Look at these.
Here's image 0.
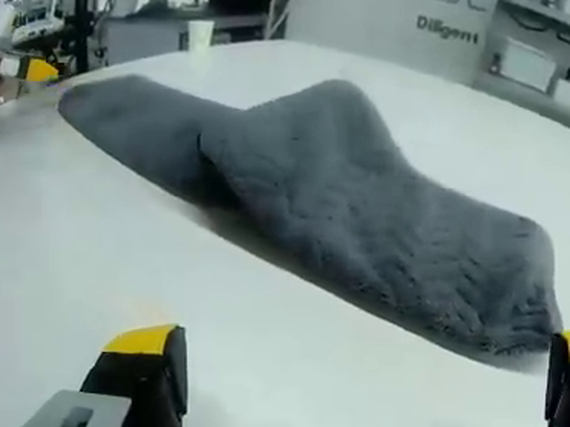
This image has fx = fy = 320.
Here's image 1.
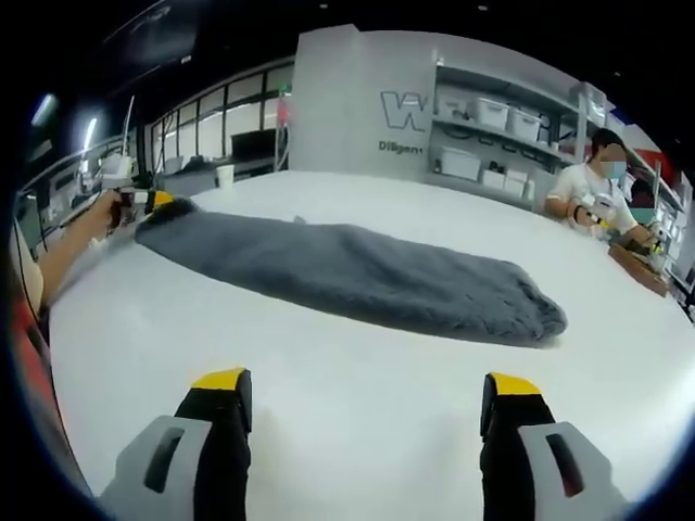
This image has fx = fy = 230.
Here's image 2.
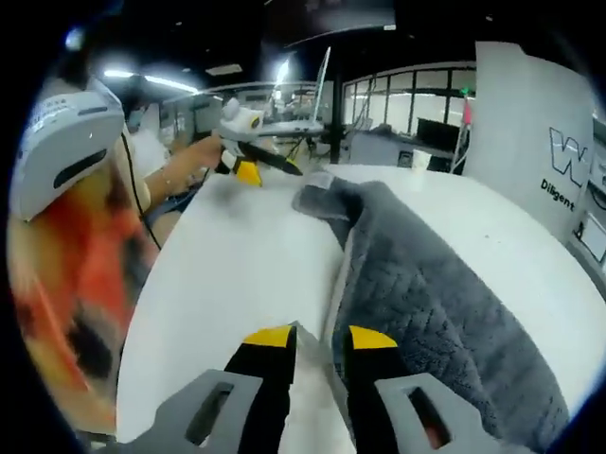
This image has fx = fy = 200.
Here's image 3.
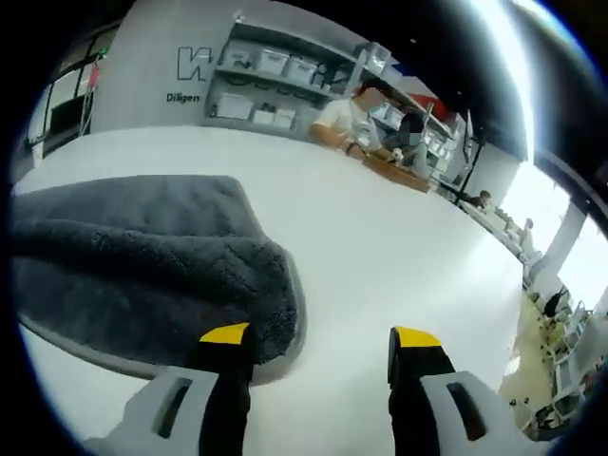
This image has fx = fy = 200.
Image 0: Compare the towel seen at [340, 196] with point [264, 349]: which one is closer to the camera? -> point [264, 349]
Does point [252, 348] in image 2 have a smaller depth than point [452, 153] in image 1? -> yes
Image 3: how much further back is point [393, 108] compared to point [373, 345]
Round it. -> 221 centimetres
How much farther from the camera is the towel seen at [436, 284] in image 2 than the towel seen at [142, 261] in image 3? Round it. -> 9 centimetres
